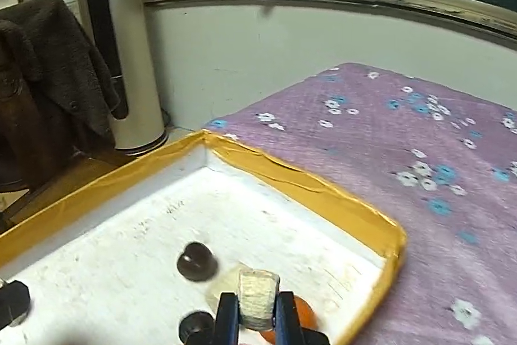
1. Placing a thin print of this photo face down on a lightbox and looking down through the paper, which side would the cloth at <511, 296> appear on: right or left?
Left.
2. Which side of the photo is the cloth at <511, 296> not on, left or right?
Left.
